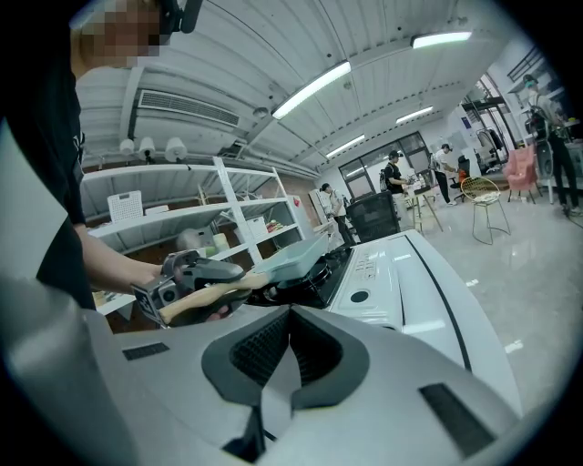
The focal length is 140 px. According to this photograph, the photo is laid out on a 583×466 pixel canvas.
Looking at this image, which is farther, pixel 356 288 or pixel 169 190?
pixel 169 190

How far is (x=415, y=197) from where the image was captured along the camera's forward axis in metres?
1.880

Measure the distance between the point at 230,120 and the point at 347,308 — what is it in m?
2.249

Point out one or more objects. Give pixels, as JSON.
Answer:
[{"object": "pan", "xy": [300, 253]}]

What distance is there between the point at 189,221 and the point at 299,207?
5.688 ft

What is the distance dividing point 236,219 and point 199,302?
1.207 m

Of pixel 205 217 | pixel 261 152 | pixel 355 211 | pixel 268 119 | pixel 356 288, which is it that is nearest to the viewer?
pixel 356 288

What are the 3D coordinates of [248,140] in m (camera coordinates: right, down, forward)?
(-0.812, -1.720, 2.165)

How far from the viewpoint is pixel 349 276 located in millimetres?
220

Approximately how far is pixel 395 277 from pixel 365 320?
11.0 centimetres

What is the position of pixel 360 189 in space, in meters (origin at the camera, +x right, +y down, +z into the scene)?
(2.597, -1.723, 4.841)

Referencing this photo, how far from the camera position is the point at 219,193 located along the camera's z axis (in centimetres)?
181.2

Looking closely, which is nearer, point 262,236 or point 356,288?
point 356,288

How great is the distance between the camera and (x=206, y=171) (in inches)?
45.98

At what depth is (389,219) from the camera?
1.312 m

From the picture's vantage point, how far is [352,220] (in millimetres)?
1465

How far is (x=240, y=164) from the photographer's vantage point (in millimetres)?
2240

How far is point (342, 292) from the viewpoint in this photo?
18.4 centimetres
